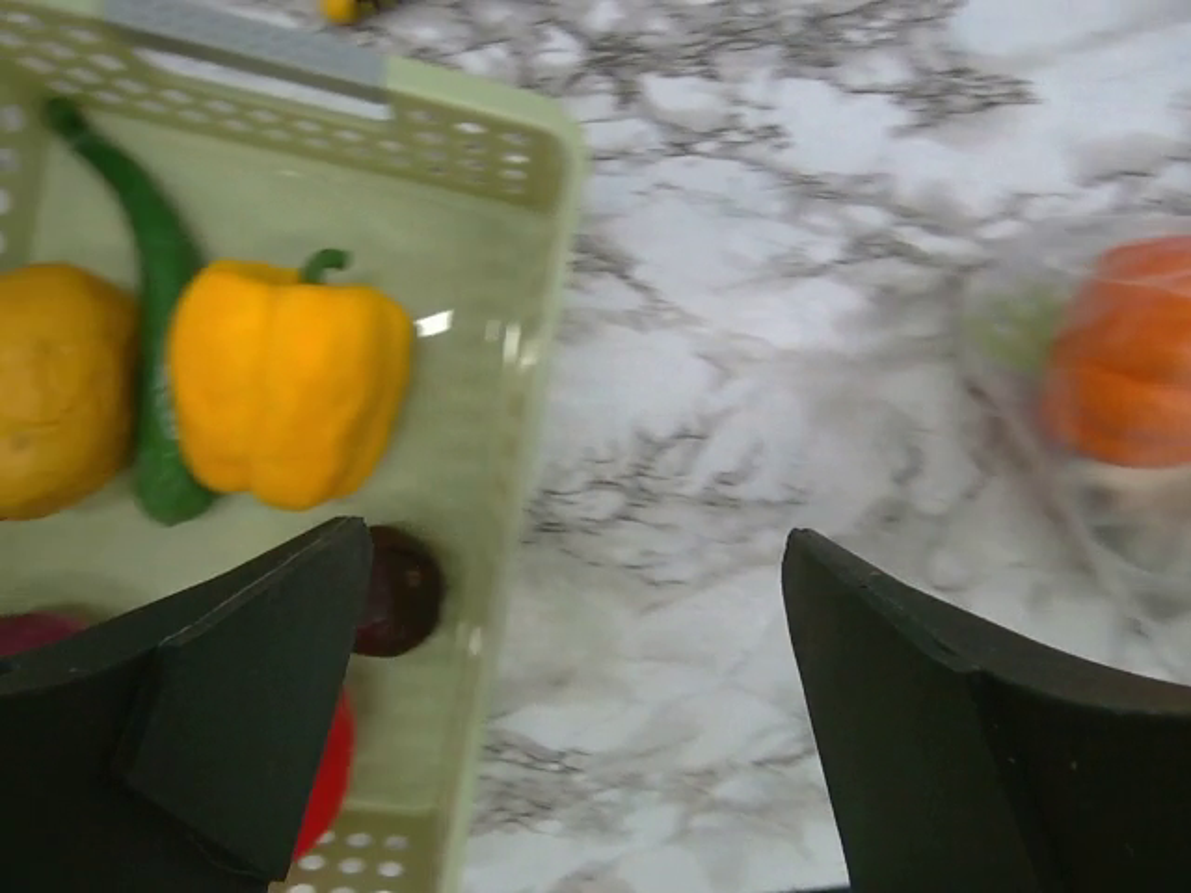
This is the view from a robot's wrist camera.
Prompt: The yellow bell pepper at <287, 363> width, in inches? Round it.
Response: 3 inches wide.

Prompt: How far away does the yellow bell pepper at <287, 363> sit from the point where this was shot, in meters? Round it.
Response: 0.23 meters.

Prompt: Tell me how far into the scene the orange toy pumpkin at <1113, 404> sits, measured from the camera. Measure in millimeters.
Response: 259 millimeters from the camera.

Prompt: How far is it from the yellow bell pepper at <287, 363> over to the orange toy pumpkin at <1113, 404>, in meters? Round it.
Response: ~0.29 meters

